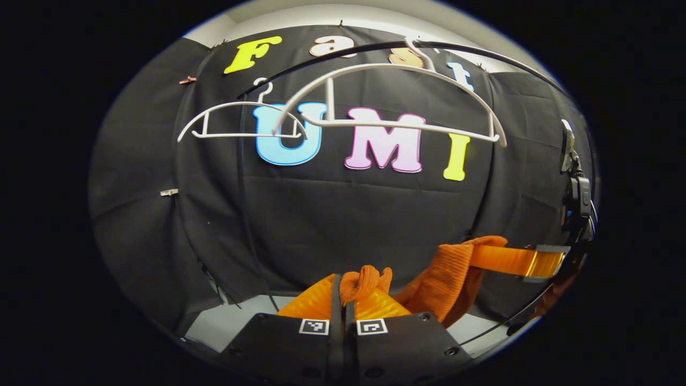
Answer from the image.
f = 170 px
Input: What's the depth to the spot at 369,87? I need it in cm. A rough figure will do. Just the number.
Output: 62
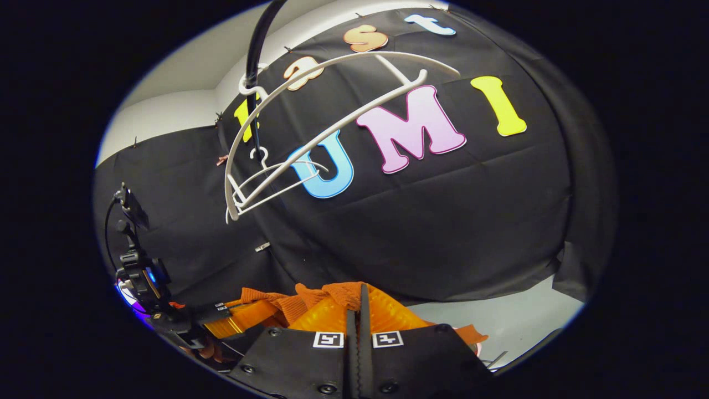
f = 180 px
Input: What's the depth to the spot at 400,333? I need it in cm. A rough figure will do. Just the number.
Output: 6
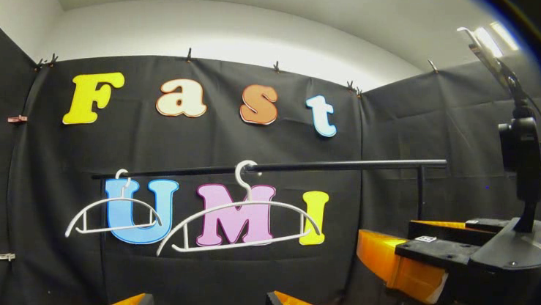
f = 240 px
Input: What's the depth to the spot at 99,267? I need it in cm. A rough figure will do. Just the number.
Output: 68
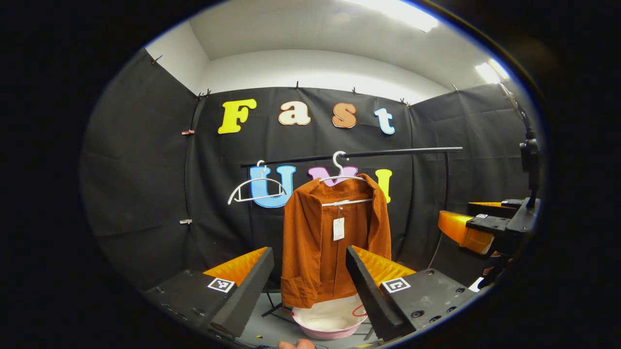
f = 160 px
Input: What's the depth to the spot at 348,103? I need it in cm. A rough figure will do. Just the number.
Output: 114
